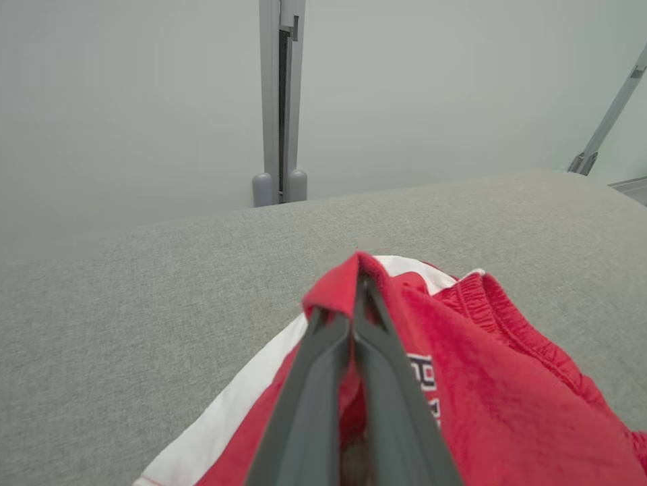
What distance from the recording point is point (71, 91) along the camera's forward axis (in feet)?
1.616

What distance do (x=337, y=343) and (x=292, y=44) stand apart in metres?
0.593

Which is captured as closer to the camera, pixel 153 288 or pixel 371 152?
pixel 153 288

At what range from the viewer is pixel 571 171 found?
1043 millimetres

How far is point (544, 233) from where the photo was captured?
0.354 m

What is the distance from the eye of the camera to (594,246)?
34.3cm

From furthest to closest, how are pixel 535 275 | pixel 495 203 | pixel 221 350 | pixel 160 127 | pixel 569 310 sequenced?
1. pixel 160 127
2. pixel 495 203
3. pixel 535 275
4. pixel 569 310
5. pixel 221 350

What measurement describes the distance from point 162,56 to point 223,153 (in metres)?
0.170

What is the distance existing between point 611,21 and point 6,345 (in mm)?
1200

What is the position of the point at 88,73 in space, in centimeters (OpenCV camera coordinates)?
(-32.3, -23.4, 48.7)

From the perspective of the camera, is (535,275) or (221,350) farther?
(535,275)

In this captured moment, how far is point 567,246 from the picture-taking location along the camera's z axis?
0.334 m

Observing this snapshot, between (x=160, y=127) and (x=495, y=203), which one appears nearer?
(x=495, y=203)

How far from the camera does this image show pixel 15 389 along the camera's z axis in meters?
0.194

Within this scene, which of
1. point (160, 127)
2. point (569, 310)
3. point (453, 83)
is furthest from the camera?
point (453, 83)

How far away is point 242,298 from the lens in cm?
25.4

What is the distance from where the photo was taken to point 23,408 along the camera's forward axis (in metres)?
0.185

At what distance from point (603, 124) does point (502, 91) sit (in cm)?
49.9

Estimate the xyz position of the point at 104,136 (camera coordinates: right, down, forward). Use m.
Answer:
(-0.335, -0.163, 0.542)

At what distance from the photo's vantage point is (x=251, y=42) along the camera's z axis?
532 millimetres

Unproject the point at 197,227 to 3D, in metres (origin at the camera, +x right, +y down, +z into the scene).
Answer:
(-0.123, -0.015, 0.338)

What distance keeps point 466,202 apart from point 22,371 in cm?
43.7

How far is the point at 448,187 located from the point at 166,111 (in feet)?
1.483
